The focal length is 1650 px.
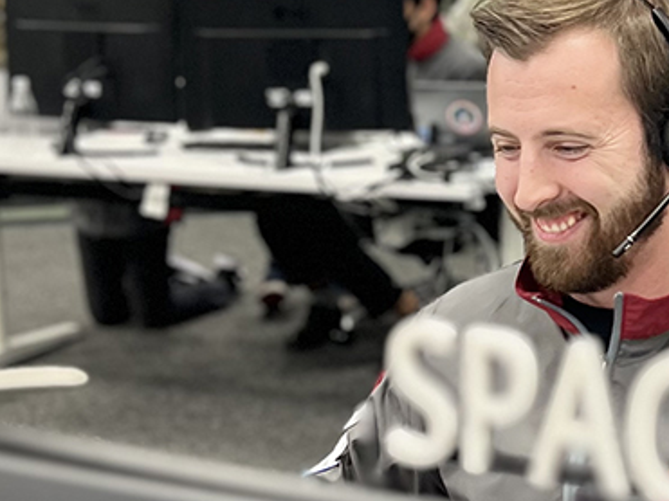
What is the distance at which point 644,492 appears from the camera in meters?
0.59

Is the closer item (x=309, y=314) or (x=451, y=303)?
(x=451, y=303)

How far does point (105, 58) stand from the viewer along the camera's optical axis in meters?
4.45

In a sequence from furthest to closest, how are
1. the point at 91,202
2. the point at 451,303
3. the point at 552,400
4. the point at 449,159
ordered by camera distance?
the point at 91,202 → the point at 449,159 → the point at 451,303 → the point at 552,400

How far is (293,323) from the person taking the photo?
17.3 feet

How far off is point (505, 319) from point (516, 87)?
229mm

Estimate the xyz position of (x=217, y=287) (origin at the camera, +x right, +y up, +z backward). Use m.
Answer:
(-0.38, -0.12, -5.53)

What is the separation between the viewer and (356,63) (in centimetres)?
413

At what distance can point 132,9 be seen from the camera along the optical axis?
437cm

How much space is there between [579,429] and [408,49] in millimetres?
3661

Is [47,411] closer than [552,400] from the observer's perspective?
No

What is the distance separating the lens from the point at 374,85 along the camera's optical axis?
163 inches

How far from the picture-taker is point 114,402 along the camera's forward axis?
4.54 m

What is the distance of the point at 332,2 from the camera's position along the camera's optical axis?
13.5 feet

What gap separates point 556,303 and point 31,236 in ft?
18.4

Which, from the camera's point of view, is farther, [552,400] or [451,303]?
[451,303]

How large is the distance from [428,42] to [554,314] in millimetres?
3275

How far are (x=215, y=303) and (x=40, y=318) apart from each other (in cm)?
56

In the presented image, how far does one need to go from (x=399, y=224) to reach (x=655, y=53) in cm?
405

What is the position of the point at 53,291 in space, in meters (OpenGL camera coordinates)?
(-0.96, -0.14, -5.87)

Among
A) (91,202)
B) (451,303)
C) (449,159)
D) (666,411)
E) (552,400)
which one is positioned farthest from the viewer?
(91,202)

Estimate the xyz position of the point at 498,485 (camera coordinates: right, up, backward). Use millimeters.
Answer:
(121, -174, -1218)

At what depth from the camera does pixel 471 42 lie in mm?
5465
